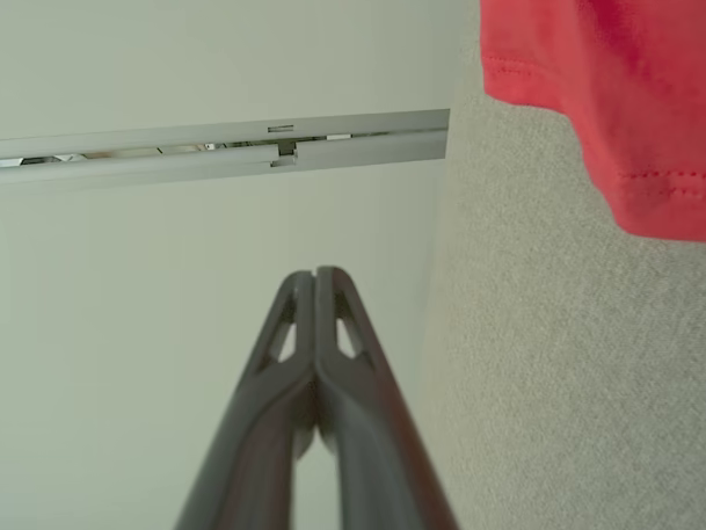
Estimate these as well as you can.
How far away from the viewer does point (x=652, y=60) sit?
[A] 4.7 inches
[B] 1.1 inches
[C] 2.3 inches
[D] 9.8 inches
A
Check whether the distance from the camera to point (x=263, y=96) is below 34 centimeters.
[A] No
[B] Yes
A
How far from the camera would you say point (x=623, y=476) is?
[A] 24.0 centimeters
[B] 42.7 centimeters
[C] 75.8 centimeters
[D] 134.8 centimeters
A
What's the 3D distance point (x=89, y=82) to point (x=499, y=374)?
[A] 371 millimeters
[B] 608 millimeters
B
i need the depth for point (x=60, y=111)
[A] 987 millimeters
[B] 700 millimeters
B
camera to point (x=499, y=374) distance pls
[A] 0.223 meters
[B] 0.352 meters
B
